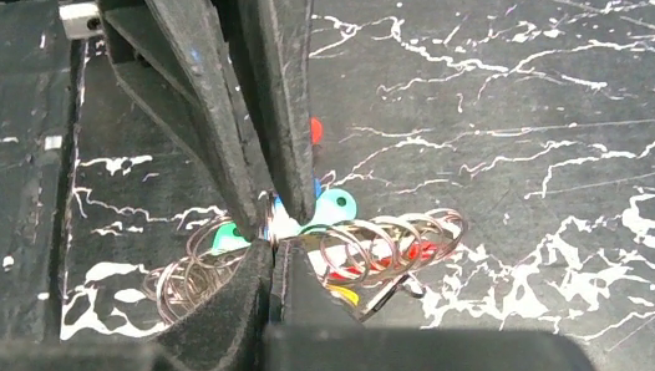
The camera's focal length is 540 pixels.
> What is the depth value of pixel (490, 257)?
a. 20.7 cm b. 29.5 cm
b. 29.5 cm
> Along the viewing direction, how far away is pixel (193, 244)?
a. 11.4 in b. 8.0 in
a. 11.4 in
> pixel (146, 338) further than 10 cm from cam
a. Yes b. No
a. Yes
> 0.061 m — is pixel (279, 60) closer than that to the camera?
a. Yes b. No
b. No
